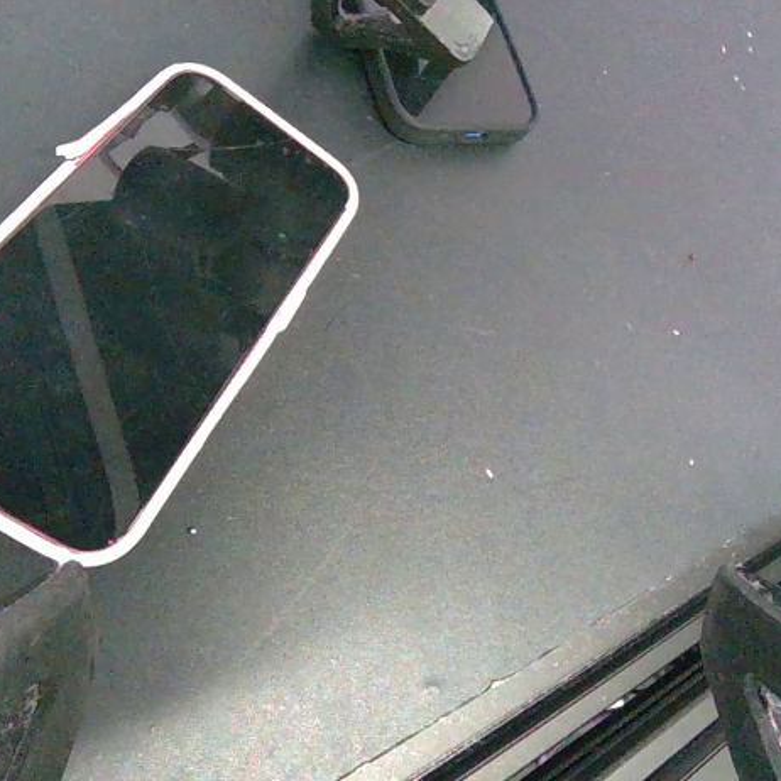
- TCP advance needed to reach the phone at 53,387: 7.8cm
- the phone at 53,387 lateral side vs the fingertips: left
